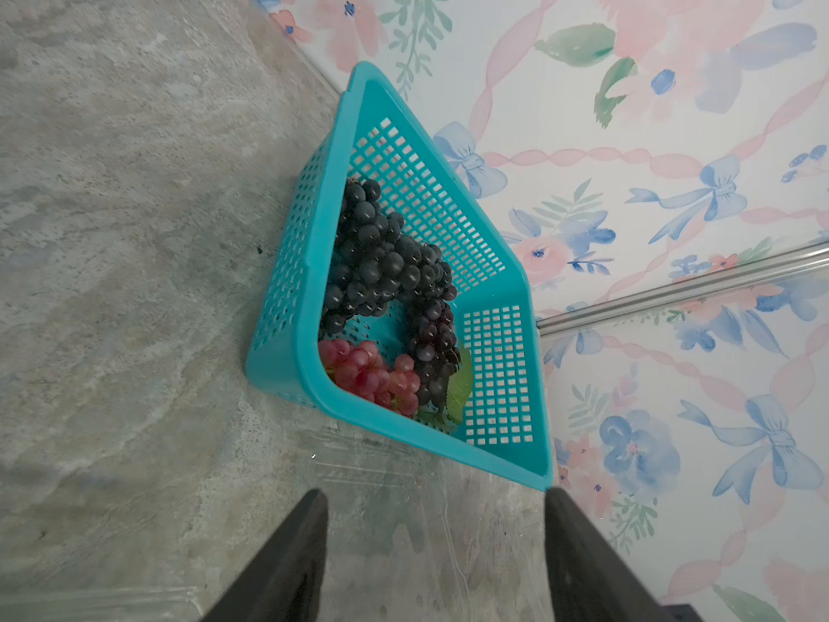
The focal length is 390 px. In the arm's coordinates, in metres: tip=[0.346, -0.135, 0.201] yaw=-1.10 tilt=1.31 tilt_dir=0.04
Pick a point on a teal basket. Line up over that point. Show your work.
Teal basket: pixel (379, 145)
Spot straight below the gripper: (101, 534)
Offset right in the picture ≈ 0.068 m
Offset up in the picture ≈ 0.286 m
Picture right, in the arm's axes = (cos(yaw), sin(yaw)) = (cos(-1.10), sin(-1.10)) = (0.454, -0.891)
Picture up, in the arm's axes = (-sin(yaw), cos(yaw)) = (0.891, 0.454)
Move = offset right × picture right + offset up × picture up = 0.068 × (0.454, -0.891) + 0.286 × (0.891, 0.454) = (0.286, 0.069) m
Goal = tip + move = (0.346, -0.135) + (0.286, 0.069) = (0.632, -0.066) m
Length of the move = √(0.286² + 0.069²) = 0.294 m
Lined up to begin with (within 0.02 m)? 0.294 ≥ 0.02, so no
